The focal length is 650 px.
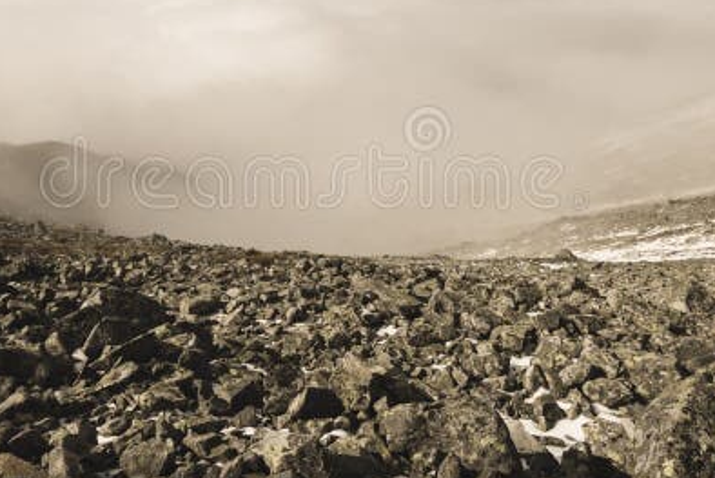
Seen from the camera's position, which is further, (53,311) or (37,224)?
(37,224)

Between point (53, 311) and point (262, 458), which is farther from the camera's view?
point (53, 311)

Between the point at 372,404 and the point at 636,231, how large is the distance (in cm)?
6053

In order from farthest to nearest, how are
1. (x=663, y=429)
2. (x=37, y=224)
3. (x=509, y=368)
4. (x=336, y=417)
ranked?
(x=37, y=224), (x=509, y=368), (x=336, y=417), (x=663, y=429)

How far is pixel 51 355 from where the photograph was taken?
15.1 metres

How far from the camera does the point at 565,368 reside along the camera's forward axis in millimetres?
15067

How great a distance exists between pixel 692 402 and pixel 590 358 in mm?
5960

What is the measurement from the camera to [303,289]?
22.5m

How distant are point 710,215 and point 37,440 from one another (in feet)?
219

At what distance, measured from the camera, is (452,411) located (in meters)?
11.9

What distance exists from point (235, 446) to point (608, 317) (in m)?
12.5

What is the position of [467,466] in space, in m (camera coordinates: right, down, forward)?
(1.64, 3.45, 10.70)

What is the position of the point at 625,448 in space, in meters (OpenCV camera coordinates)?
(4.53, 3.50, 12.00)

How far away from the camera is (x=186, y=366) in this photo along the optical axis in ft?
50.1

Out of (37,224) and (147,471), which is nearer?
(147,471)

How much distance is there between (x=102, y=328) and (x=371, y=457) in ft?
28.4

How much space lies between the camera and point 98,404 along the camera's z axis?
44.3 feet

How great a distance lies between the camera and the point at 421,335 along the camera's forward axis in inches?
707

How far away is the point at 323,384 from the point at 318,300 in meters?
7.24

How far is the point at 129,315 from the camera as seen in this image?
59.8ft

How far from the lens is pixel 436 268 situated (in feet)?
100

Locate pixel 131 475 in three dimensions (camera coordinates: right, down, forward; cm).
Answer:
(-374, 381, 1090)

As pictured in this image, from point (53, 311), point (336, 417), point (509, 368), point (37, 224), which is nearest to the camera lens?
point (336, 417)
